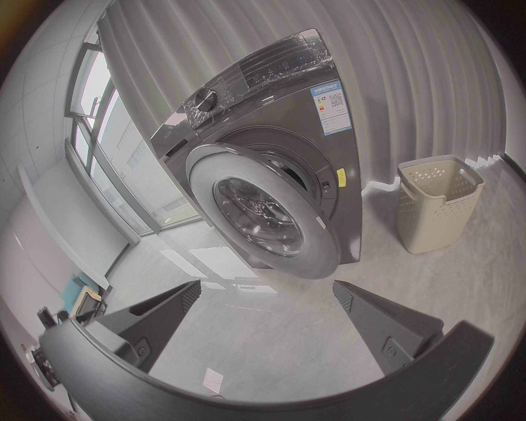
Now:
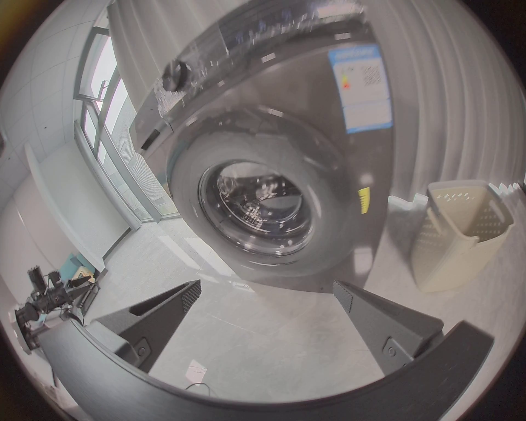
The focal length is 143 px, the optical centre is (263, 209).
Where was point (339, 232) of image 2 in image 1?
[329, 205]
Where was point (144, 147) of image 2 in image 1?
[168, 154]
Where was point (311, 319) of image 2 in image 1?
[319, 291]
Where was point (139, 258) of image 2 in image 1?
[143, 270]
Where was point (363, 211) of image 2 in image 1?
[341, 185]
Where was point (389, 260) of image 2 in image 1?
[377, 234]
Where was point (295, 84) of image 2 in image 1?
[291, 109]
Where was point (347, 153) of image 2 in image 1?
[326, 148]
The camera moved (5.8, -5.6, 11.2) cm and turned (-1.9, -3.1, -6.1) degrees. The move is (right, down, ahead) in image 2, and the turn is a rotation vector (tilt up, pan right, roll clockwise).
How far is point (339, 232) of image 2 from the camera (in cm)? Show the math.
In image 1: (329, 205)
Lens distortion: too large to triangulate
Depth ≈ 29.2 cm
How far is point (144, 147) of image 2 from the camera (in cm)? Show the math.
In image 1: (168, 154)
Lens distortion: too large to triangulate
Depth ≈ 31.3 cm
